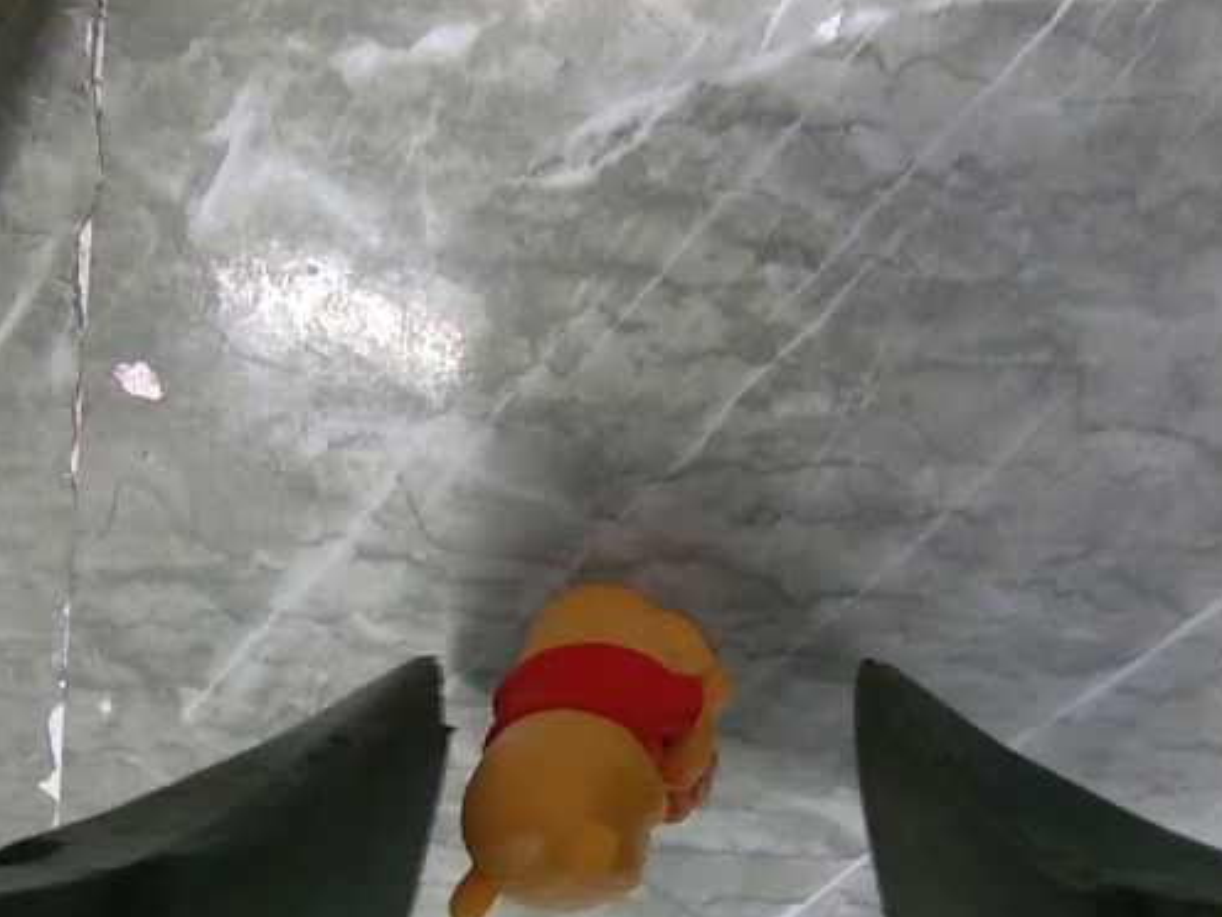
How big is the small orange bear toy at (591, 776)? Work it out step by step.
Real span ≈ 4.5 cm
Edge pixels: (553, 907), (645, 600)
Span in pixels = √((645 − 553)² + (907 − 600)²) = 320 px
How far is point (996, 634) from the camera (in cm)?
15.0
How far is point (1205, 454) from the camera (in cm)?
13.5
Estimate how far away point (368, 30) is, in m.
0.12
